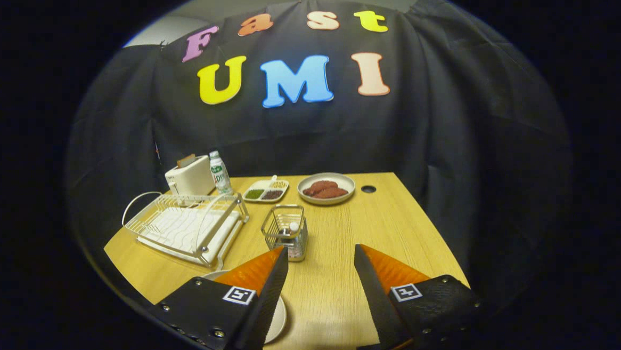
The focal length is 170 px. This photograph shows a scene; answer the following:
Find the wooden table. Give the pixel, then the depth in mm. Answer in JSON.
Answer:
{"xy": [381, 233], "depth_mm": 366}

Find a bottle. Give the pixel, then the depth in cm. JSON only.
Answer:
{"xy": [220, 173], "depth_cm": 57.6}

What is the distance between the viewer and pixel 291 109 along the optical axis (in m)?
0.757

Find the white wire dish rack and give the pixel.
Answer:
(186,228)

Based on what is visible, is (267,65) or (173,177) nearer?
(173,177)

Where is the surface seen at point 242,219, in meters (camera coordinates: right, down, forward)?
(-0.199, 0.145, 0.463)

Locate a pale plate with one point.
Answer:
[277,317]

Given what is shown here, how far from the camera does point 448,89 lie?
51.1 cm

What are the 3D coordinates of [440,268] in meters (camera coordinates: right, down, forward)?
(0.247, 0.206, 0.217)

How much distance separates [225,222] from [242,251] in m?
0.115

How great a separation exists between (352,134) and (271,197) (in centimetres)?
49.7

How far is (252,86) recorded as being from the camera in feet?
2.319

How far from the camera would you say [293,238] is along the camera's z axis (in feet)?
0.971

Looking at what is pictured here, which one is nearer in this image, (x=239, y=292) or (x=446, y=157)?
(x=239, y=292)

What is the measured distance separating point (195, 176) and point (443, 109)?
110.5 cm

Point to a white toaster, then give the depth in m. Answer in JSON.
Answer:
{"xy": [189, 177], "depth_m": 0.524}

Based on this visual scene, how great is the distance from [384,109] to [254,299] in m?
0.868

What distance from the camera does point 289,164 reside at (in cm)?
87.1

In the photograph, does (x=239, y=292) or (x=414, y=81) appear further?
(x=414, y=81)

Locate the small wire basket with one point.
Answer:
(285, 231)

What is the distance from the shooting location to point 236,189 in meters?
0.682

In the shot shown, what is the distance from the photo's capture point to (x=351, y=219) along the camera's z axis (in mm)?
437

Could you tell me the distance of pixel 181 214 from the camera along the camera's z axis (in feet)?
1.608
